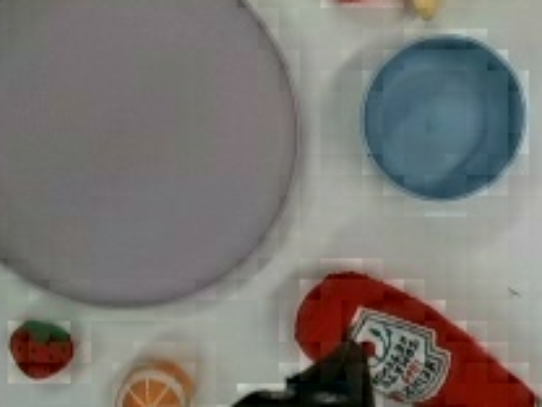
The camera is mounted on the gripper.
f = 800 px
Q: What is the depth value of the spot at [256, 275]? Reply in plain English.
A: From the viewpoint of this photo, the spot at [256, 275] is 0.564 metres away.
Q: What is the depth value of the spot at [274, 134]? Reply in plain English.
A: From the viewpoint of this photo, the spot at [274, 134] is 0.558 metres away.
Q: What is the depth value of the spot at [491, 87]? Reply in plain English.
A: From the viewpoint of this photo, the spot at [491, 87] is 0.541 metres away.
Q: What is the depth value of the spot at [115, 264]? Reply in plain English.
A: From the viewpoint of this photo, the spot at [115, 264] is 0.560 metres away.
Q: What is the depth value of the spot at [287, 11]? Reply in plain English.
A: From the viewpoint of this photo, the spot at [287, 11] is 0.568 metres away.
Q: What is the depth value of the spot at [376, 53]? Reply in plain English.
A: From the viewpoint of this photo, the spot at [376, 53] is 0.563 metres away.
